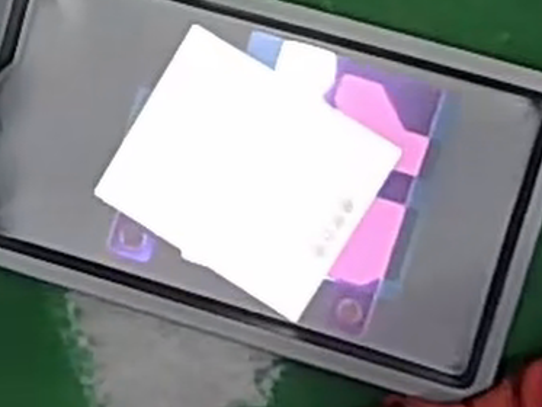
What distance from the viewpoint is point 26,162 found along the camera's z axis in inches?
12.91

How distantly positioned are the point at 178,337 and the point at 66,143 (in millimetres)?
66

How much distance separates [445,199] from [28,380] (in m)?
0.132

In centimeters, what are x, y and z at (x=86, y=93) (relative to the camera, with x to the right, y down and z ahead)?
(-5.2, -3.1, 32.6)

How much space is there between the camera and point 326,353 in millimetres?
322

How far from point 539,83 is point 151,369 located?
0.445ft

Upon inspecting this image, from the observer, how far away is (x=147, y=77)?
0.325 m

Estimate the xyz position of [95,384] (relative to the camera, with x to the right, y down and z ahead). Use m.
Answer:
(-0.052, 0.053, 0.343)

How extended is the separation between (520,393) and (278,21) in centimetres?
11.6

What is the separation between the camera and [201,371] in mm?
340

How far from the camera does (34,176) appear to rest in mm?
328

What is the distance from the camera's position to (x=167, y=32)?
1.058 feet

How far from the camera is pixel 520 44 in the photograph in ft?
1.077

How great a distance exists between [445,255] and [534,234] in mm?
27

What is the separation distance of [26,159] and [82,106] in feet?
0.072

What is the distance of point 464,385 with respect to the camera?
0.316m

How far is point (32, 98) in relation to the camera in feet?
1.072

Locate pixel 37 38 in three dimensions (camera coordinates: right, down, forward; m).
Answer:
(-0.067, -0.047, 0.325)
